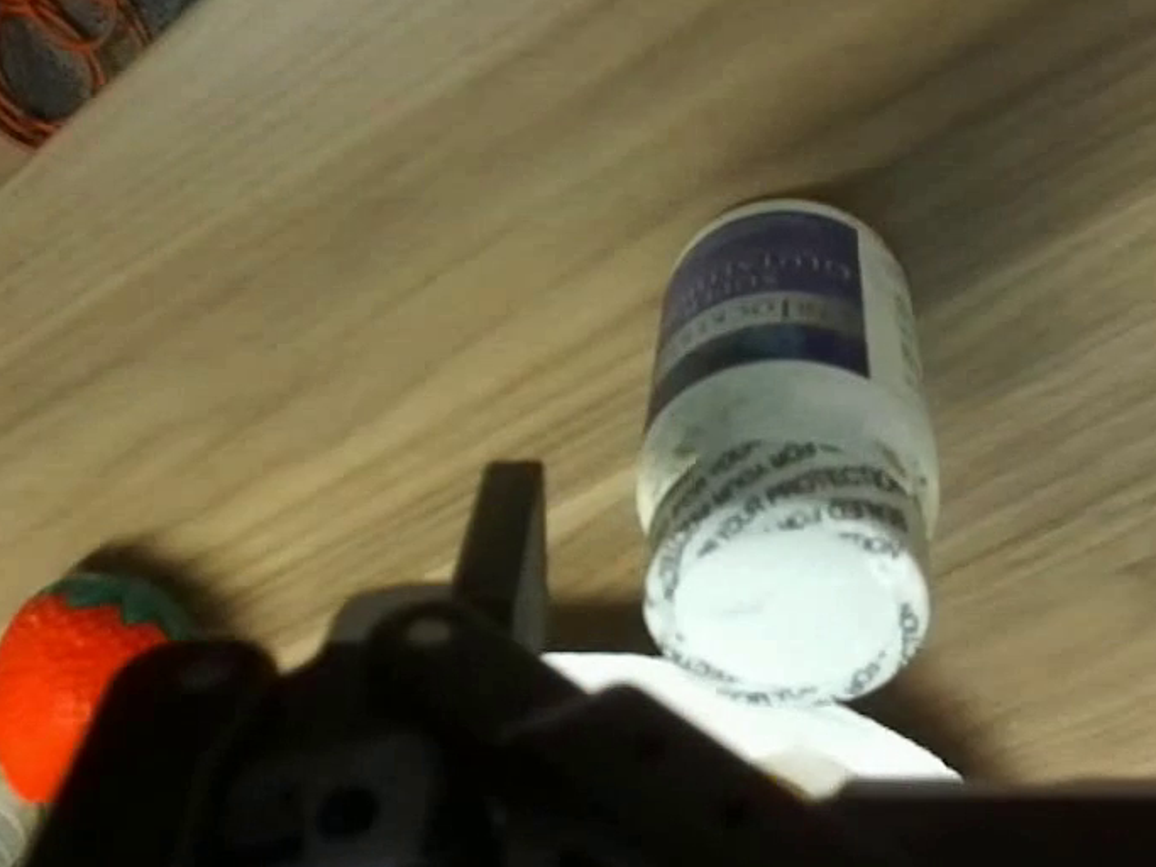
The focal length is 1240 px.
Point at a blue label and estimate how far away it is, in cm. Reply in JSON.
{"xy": [765, 283], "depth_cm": 20.3}
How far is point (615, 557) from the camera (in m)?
0.28
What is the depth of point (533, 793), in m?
0.09
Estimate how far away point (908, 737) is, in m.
0.30
